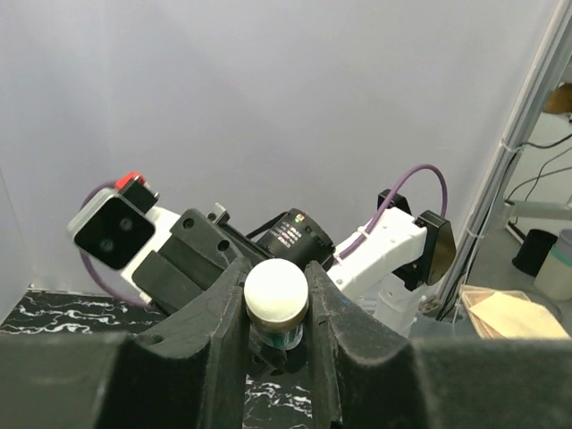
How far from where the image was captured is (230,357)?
88mm

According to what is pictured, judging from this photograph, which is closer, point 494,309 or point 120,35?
point 120,35

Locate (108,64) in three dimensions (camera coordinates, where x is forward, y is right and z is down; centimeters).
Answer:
(66.7, -30.9, -26.0)

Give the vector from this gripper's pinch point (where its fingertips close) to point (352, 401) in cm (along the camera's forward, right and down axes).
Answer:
(-9.5, 1.3, 0.7)

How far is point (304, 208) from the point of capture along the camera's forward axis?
2.786 ft

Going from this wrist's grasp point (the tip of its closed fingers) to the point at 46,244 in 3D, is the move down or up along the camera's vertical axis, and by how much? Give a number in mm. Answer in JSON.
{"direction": "down", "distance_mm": 49}

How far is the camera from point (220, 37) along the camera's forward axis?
2.130ft

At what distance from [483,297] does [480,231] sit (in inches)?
10.68

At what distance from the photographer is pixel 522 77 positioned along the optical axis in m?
0.741

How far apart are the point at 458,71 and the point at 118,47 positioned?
61.3 cm

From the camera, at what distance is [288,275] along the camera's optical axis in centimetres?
10.8

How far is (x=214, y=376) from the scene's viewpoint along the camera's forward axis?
69 millimetres

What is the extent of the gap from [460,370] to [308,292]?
3.30 inches

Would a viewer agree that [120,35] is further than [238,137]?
No

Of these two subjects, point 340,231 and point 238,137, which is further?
point 340,231

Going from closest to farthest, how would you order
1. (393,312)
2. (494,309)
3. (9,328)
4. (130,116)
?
1. (393,312)
2. (130,116)
3. (9,328)
4. (494,309)

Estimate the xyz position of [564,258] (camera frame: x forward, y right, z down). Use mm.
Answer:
(2322, 1686, 269)

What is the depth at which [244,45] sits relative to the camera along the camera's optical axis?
659mm

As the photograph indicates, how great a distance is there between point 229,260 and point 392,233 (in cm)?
27.2

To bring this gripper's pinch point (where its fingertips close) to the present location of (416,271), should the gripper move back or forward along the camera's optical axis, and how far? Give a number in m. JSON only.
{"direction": "forward", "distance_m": 0.345}

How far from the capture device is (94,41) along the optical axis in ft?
2.124

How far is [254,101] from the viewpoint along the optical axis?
714mm

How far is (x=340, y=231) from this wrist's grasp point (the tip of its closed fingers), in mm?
749

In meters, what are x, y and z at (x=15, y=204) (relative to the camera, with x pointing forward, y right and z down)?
(0.812, -0.577, -0.022)

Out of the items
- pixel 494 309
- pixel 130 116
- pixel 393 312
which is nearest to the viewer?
pixel 393 312

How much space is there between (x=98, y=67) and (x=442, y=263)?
0.641 m
